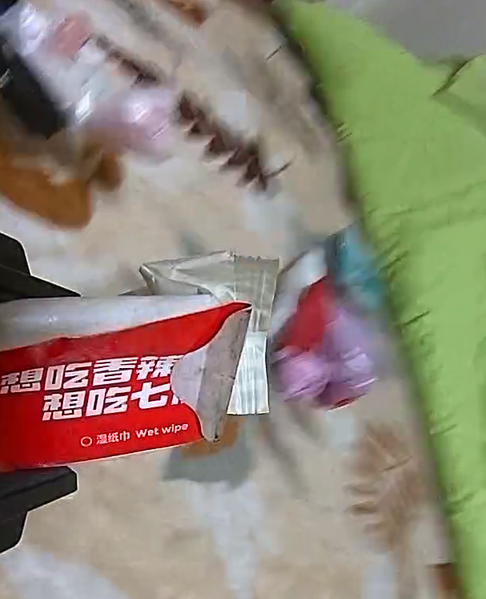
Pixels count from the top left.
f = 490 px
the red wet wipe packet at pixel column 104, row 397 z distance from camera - 0.099 m
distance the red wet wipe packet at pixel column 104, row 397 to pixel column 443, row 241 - 0.501 m
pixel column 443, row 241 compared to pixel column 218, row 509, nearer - pixel column 218, row 509
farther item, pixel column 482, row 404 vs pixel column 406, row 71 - pixel column 406, row 71
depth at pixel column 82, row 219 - 0.231 m
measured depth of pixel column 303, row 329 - 0.296 m
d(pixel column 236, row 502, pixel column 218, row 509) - 0.013 m
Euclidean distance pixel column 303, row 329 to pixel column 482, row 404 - 0.294 m
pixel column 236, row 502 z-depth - 0.223 m
